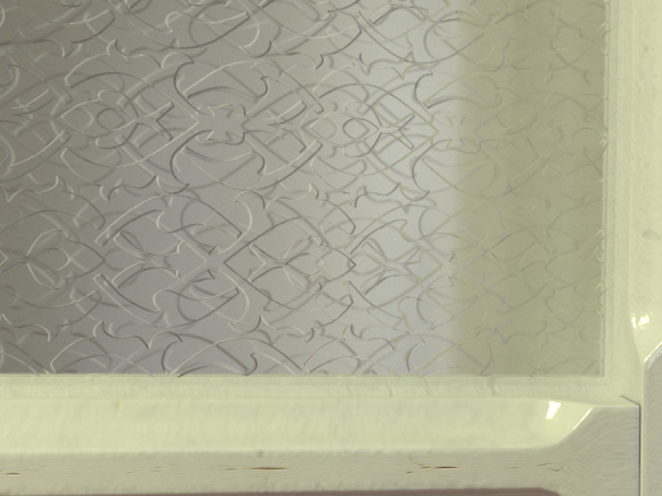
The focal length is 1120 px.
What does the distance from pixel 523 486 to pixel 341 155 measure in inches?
3.9

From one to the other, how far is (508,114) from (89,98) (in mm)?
112

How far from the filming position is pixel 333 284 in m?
0.30

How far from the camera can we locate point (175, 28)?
0.97 feet

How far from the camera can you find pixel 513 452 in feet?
0.96

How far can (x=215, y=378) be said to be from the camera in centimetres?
30

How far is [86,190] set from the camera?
0.29 metres

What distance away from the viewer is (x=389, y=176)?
30 cm

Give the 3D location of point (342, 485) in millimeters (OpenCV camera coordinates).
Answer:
(3, 59, 288)

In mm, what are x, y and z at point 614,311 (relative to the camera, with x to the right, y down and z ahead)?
(79, 18, 310)

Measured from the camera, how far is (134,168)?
11.6 inches

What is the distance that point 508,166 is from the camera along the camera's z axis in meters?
0.31

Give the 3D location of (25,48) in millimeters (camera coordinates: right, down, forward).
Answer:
(-78, -51, 290)

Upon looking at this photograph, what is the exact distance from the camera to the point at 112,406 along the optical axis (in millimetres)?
291

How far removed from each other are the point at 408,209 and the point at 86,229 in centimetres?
8

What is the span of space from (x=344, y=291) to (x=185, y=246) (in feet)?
0.14

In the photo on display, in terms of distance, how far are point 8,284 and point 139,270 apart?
0.11ft
